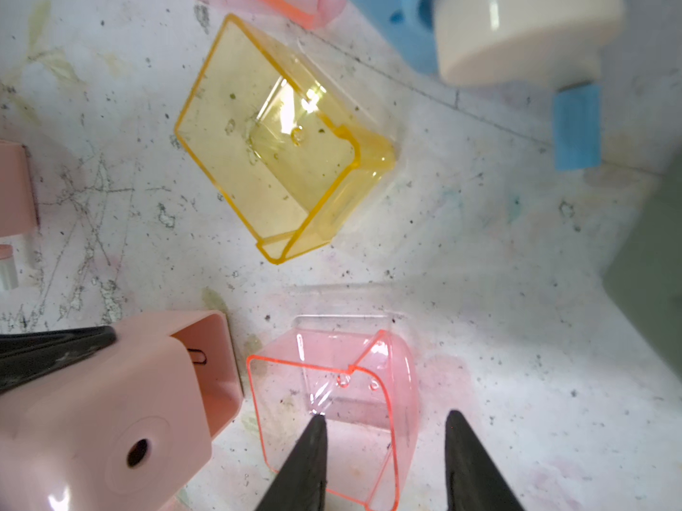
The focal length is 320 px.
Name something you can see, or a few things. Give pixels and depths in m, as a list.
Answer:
- tray (359, 444): 0.156 m

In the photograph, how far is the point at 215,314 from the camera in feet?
0.55

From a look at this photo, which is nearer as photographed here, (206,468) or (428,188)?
(428,188)

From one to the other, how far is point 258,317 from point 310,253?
0.04 metres

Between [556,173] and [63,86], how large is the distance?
239 millimetres

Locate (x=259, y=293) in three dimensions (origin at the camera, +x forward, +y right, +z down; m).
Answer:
(0.161, -0.038, 0.017)

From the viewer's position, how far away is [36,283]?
247 millimetres

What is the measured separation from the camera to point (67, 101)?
0.19 m

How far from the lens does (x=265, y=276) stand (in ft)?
0.52

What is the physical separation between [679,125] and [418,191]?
0.08 m

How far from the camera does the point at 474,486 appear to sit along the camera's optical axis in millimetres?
65

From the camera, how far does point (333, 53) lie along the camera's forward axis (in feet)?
0.39

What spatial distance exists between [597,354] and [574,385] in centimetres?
1.3

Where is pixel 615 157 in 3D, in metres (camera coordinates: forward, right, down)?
(0.086, 0.082, -0.028)

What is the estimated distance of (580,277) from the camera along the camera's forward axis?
0.319 ft

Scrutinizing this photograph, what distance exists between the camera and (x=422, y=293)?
0.12 meters

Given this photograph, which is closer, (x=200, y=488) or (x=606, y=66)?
(x=606, y=66)
